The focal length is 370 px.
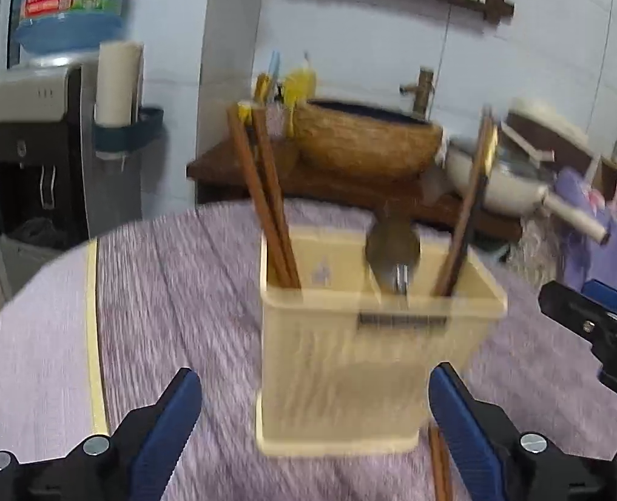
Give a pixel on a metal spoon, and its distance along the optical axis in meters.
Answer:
(394,244), 0.230 meters

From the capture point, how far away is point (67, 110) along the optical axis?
549 millimetres

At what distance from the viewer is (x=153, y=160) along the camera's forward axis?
879mm

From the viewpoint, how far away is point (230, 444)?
251 millimetres

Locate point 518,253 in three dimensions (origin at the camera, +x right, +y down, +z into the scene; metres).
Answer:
(0.493, 0.002, 0.778)

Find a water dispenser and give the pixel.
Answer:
[59, 119]

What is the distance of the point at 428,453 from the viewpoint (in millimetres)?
263

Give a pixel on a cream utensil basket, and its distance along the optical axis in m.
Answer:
(362, 350), 0.195 m

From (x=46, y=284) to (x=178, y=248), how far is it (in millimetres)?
186

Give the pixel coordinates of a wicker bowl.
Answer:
(368,144)

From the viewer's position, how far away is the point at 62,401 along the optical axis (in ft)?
0.806

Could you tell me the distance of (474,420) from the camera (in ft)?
0.265

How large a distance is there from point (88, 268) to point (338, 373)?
0.357m

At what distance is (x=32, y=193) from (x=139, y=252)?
1.595 ft

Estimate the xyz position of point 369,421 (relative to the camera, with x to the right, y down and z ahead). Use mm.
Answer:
(43, 119, 239)

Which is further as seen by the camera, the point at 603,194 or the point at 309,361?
the point at 603,194

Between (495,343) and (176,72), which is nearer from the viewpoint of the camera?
(495,343)

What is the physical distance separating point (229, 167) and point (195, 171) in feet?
0.261

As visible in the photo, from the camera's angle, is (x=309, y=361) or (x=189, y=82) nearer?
(x=309, y=361)

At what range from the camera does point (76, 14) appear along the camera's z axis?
52.7 centimetres

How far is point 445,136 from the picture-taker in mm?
1122
